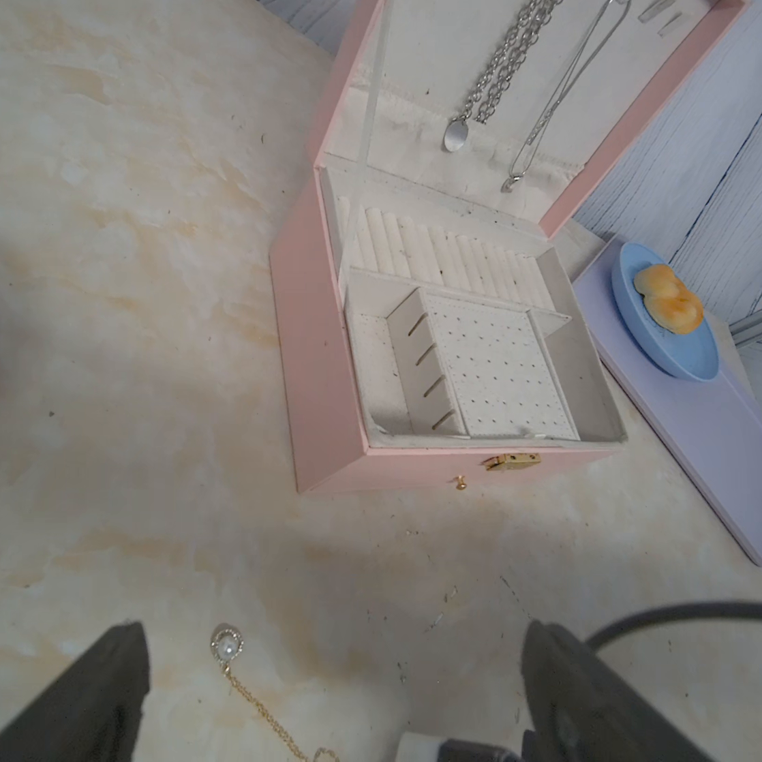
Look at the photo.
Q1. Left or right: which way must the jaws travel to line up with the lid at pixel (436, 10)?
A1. Going by the photo, right.

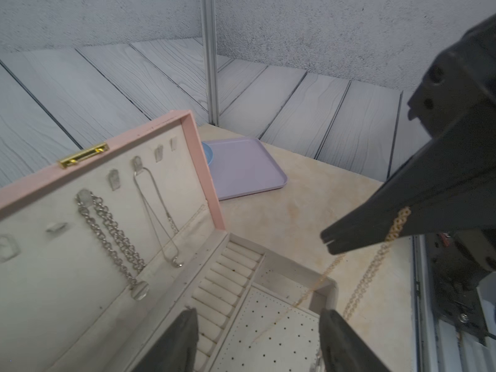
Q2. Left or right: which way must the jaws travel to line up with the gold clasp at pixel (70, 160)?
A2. Going by the photo, left.

